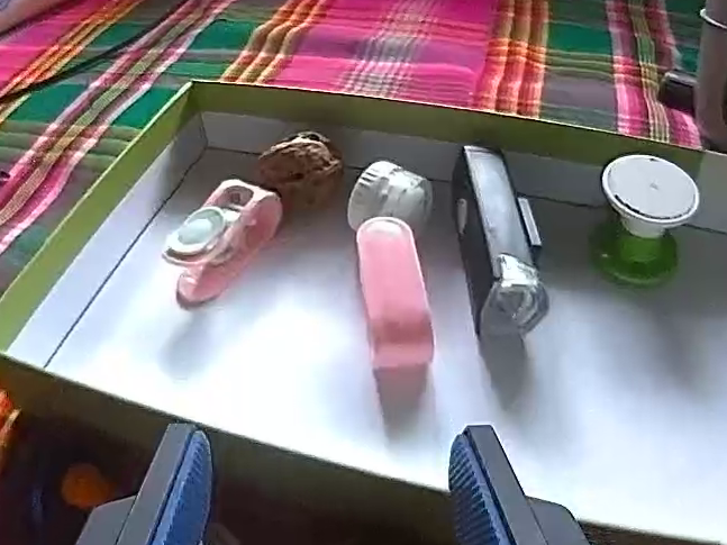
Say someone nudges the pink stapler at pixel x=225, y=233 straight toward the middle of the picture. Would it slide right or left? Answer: right
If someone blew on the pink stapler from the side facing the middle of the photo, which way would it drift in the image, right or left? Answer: left
